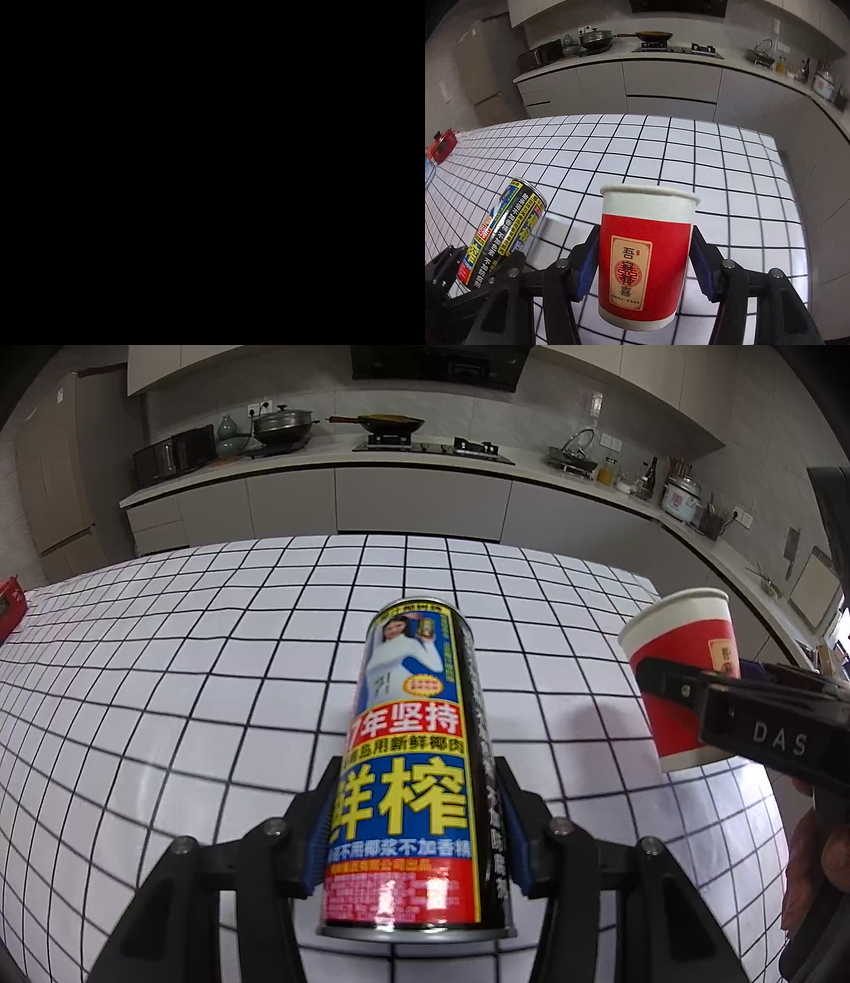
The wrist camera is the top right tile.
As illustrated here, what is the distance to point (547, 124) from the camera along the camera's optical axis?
35.0 cm

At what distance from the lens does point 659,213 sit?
78 millimetres

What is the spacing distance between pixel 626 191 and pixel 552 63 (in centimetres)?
198.0

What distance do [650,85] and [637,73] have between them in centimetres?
15.1

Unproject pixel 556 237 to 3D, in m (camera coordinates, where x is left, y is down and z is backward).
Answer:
(0.093, 0.072, -0.174)

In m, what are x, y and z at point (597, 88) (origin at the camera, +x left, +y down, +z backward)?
(0.355, -0.749, -1.396)

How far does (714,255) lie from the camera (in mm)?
75

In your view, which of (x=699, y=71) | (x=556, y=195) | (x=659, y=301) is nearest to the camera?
(x=659, y=301)

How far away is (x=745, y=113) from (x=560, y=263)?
63.25 inches

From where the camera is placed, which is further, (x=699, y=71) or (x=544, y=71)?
(x=544, y=71)

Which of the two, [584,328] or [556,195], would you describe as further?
[556,195]

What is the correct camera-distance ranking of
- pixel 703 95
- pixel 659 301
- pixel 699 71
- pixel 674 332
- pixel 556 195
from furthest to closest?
pixel 703 95 → pixel 699 71 → pixel 556 195 → pixel 674 332 → pixel 659 301

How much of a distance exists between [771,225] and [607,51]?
5.700ft

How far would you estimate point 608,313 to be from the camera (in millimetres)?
74

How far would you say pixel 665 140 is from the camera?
0.875 ft

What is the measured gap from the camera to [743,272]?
59 millimetres

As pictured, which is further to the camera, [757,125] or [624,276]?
[757,125]

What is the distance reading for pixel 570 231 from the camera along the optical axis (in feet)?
0.586

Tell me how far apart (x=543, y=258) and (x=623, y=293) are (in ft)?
0.436

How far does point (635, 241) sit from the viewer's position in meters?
0.076

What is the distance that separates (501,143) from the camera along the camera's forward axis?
33.8 centimetres

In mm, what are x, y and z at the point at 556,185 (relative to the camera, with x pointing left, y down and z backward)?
(114, 17, -226)

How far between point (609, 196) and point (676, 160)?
166mm
